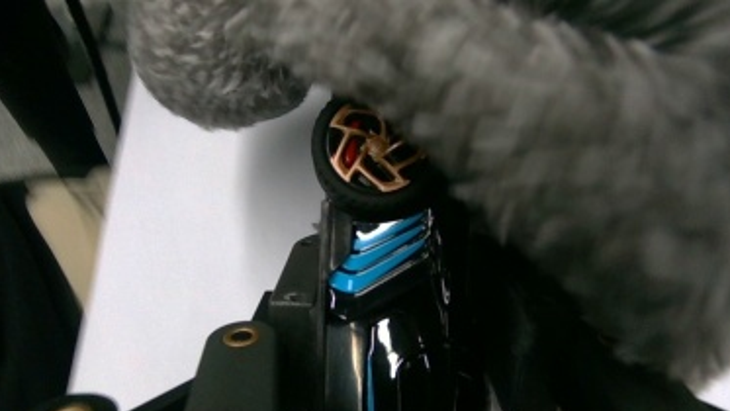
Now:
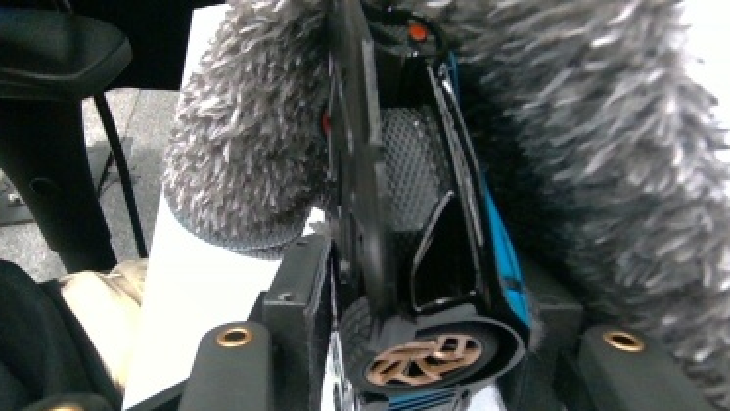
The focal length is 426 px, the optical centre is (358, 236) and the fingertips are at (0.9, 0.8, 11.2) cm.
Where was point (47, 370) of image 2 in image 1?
[8, 304]
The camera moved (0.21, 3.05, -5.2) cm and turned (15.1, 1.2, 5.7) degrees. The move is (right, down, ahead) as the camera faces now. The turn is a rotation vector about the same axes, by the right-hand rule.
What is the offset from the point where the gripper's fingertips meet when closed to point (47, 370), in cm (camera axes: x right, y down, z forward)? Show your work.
In image 1: (8, 304)
Lens distortion: small
With the camera's turn undone = (8, 304) rotated by (-15.1, -1.2, -5.7) degrees = (-26, 470)
Shift in y = 470 − 370 = 100 px
Pixels from centre = 470 − 236 = 234 px
Depth = (focal length × move down − pixels from centre × move ahead) / shift = (426 × 3.05 − 234 × (-5.2)) / 100 = (1299.3 − (-1216.8)) / 100 = 2516.1 / 100 = 25.2 cm
Right of the camera ≈ -18.6 cm
Down from the camera ≈ 8.1 cm
Offset = (right, down, depth) − fingertips = (-18.6, 8.1, 25.2) − (0.9, 0.8, 11.2) = (-19.5, 7.3, 14.0) cm
Is that point where the fingertips would close? no
